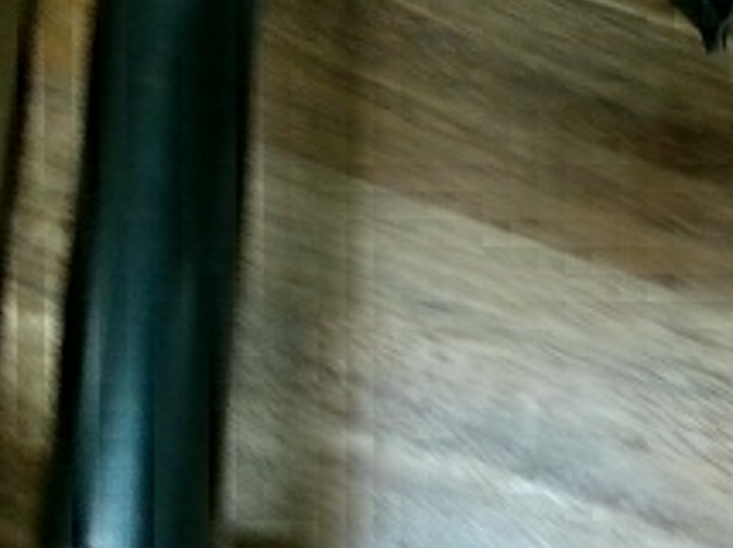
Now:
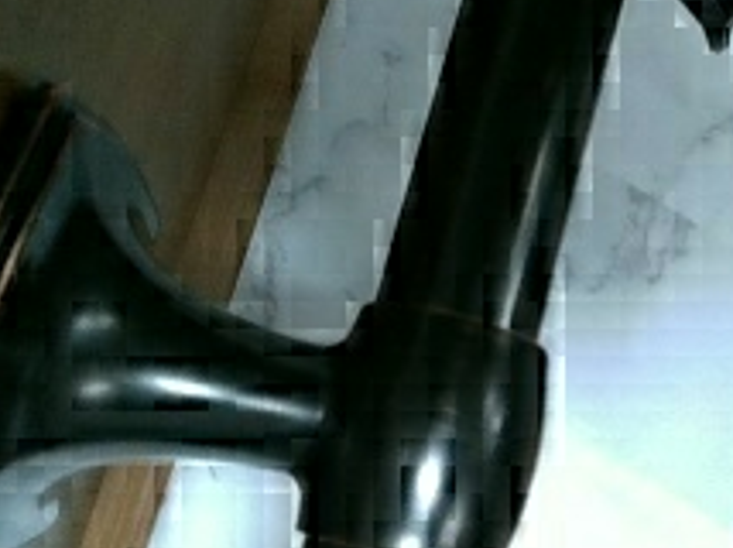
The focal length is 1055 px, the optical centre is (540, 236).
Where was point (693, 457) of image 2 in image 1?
out of view
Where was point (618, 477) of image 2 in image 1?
out of view
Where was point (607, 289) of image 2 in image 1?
out of view
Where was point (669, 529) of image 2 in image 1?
out of view
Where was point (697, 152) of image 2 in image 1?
out of view
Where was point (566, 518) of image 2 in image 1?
out of view
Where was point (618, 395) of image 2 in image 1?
out of view
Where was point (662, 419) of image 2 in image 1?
out of view
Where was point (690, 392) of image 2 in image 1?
out of view
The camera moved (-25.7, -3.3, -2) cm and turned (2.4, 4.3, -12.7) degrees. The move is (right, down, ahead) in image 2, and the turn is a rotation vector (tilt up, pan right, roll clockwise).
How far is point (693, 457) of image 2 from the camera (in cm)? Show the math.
Match in image 1: out of view, so can't triangulate
Depth ≈ 20.7 cm
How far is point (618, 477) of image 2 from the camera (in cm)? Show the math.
Match in image 1: out of view, so can't triangulate
Depth ≈ 20.5 cm
